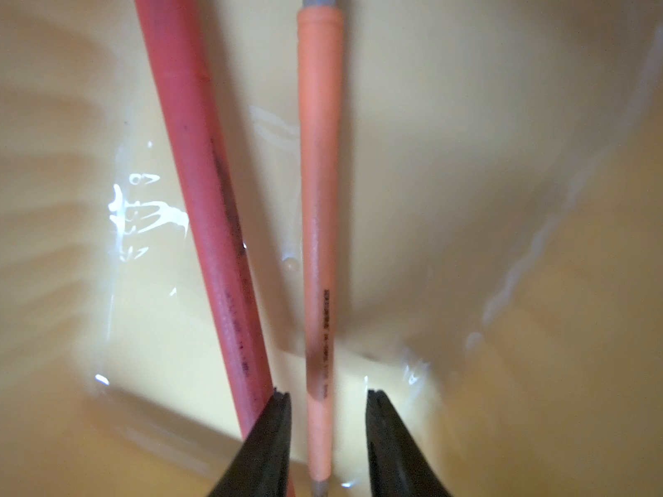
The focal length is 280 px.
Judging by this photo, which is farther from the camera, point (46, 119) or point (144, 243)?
point (144, 243)

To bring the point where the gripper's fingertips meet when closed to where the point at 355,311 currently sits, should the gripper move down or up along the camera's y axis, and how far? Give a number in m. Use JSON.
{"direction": "up", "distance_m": 0.029}

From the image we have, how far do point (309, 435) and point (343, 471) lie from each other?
36mm

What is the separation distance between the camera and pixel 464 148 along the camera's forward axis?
0.081 m

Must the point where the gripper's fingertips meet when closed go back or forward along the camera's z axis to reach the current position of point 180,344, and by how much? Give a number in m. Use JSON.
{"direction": "forward", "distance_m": 0.020}

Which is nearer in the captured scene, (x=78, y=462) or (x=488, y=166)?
(x=488, y=166)

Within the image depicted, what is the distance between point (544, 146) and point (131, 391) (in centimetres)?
18.2

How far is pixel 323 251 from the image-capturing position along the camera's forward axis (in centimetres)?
8.4

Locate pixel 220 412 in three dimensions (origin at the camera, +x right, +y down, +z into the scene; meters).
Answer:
(-0.051, 0.069, 0.126)

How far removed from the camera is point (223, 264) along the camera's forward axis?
0.081 meters

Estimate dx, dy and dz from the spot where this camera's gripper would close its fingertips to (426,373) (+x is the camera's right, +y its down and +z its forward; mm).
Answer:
(37, -5, 13)

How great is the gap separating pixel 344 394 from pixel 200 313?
2.60 inches

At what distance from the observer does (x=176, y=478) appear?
0.413 feet

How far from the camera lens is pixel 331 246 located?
85mm

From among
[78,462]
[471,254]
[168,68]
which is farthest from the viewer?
[78,462]

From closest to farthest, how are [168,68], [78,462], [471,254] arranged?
[168,68] → [471,254] → [78,462]

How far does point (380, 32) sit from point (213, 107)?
0.158ft

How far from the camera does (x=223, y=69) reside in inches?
3.15

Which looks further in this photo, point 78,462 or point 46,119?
point 78,462

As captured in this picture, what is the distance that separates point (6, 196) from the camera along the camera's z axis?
7.2cm

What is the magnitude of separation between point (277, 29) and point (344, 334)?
9.3cm

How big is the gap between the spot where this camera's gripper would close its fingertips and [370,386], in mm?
24

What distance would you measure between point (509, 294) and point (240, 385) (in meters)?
0.093

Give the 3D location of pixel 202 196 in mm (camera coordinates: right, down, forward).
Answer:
(-35, -13, 76)

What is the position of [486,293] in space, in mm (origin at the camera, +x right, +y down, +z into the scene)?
(53, 14, 96)

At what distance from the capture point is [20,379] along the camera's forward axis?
9.3 cm

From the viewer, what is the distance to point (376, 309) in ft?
0.332
